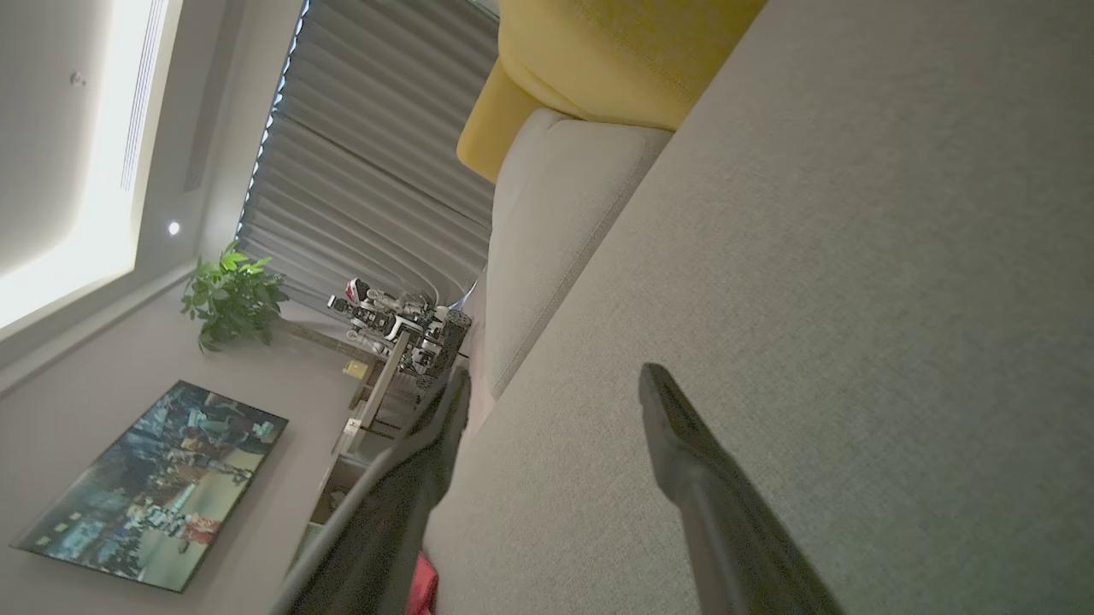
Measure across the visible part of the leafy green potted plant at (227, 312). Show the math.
Physical size ~ 67.1 cm
Edge pixels: (213, 351), (250, 257)
Size in the image = sqrt((250 - 213)**2 + (351 - 257)**2) = 101 px
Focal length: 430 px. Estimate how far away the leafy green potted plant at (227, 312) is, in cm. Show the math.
Depth = focal length * physical size / size in the image = 430 * 67.1 / 101 = 285.7 cm
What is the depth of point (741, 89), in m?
0.356
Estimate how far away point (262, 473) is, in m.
2.323
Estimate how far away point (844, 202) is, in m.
0.200
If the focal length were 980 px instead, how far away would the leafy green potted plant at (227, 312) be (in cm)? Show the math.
Depth = focal length * physical size / size in the image = 980 * 67.1 / 101 = 651.1 cm
